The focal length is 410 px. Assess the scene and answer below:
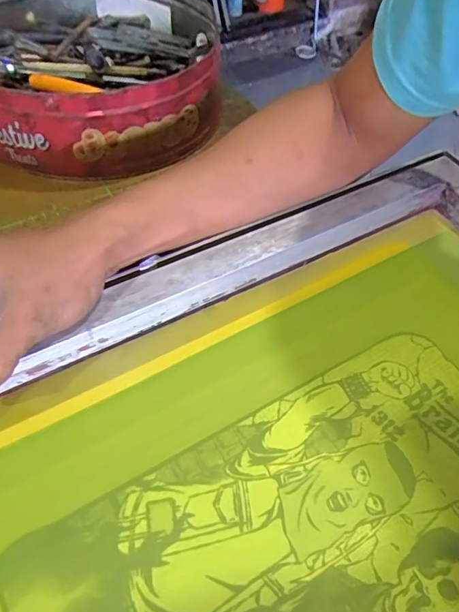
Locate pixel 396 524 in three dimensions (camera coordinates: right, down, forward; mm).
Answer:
(100, 131, 221)

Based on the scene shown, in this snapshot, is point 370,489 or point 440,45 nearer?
point 370,489

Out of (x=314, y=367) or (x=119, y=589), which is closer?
(x=119, y=589)

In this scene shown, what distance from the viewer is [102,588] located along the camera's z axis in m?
0.21

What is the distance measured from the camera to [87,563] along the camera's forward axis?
0.21m

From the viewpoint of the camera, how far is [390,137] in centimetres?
35.3

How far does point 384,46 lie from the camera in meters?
0.30

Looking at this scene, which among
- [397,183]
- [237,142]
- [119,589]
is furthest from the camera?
[397,183]

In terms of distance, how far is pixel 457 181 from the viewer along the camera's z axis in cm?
38.9

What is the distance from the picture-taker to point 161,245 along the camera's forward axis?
32.0cm

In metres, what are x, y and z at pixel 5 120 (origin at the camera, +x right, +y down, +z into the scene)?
(-0.183, -0.148, 0.395)

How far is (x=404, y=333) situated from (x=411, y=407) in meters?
0.06

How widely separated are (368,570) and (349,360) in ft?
0.46

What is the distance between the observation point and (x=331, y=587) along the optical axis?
201mm

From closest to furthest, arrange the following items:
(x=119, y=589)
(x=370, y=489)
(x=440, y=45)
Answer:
(x=119, y=589) → (x=370, y=489) → (x=440, y=45)

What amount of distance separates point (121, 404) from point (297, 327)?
0.455 feet

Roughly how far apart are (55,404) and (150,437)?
0.224 ft

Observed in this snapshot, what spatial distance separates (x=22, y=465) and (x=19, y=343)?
0.245 ft

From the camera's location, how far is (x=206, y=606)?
19.8cm

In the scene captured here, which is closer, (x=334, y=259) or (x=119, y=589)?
(x=119, y=589)

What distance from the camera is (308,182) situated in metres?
0.35

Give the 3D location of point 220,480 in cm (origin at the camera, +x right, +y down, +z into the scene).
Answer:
(-0.6, 10.8, 24.2)

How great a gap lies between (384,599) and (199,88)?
0.44 metres
